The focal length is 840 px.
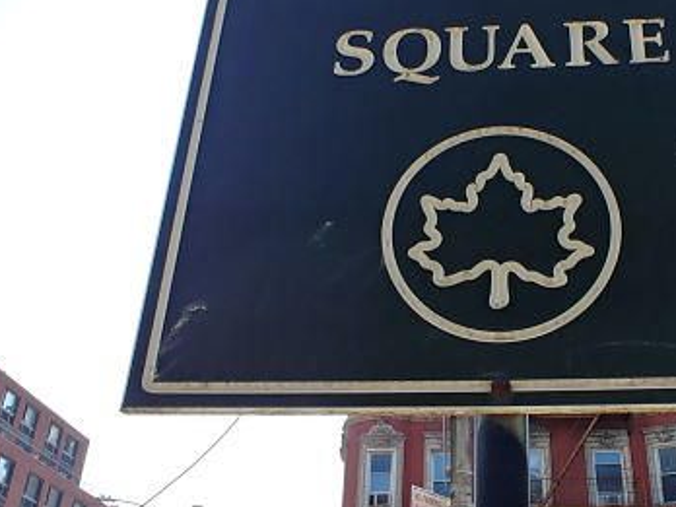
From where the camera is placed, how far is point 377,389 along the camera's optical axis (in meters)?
1.71

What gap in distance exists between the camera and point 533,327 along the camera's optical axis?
169 centimetres

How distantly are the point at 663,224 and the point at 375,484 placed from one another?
2604cm

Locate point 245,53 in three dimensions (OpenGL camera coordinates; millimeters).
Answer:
(-232, 523, -2254)

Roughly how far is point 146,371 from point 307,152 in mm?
608

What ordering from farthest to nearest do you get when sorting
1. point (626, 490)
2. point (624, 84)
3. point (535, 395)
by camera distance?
1. point (626, 490)
2. point (624, 84)
3. point (535, 395)

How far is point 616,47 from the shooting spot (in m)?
2.05

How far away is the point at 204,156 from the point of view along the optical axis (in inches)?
83.1

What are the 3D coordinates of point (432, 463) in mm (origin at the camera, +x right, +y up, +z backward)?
(2987, -6457, -26571)

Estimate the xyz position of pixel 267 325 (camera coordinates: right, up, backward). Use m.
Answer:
(-0.14, -0.15, -1.85)

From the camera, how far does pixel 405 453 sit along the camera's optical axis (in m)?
26.7

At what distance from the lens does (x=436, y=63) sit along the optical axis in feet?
7.00

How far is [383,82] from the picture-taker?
2.13 metres

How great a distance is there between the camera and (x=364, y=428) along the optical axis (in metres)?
27.8

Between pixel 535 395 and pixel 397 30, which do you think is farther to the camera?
pixel 397 30

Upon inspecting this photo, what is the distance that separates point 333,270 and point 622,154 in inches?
27.9

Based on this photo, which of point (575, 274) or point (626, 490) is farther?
point (626, 490)

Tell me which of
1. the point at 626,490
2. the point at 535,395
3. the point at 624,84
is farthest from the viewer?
the point at 626,490

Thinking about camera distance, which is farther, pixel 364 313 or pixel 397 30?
pixel 397 30

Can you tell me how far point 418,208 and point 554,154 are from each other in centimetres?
34

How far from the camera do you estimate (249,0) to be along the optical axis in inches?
92.8

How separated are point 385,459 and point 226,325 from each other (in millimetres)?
25838

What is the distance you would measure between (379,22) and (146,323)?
981 millimetres
